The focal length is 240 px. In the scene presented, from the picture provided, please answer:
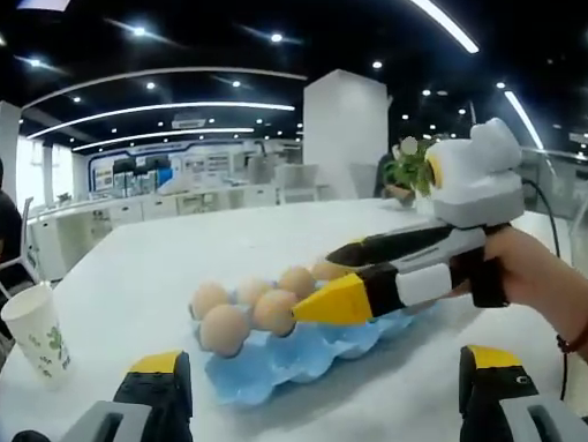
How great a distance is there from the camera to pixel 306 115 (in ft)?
13.70

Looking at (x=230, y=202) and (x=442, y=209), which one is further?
(x=230, y=202)

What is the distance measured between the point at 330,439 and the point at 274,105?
18.516ft

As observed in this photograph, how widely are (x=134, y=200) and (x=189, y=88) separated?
2.97m

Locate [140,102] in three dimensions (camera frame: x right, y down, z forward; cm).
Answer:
(-326.8, -250.7, 392.8)

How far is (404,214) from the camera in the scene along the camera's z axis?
3.020 feet

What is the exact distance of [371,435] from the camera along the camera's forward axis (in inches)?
4.26

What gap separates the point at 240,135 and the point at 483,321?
22.023 ft

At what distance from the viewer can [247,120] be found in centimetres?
585.5

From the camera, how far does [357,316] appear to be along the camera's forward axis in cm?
13.0

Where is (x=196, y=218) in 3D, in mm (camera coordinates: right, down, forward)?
(-381, -13, 904)

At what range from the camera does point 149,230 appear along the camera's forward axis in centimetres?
74.8

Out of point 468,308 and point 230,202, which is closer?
point 468,308

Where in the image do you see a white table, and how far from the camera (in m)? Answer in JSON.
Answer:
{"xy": [402, 419], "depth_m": 0.116}

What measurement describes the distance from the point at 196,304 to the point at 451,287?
0.706ft

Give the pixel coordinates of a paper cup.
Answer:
(39, 327)

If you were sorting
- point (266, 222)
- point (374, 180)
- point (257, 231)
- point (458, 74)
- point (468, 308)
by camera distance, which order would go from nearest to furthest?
point (468, 308)
point (257, 231)
point (266, 222)
point (374, 180)
point (458, 74)

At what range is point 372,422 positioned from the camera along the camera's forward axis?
0.12 m

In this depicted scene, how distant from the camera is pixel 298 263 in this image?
0.44m
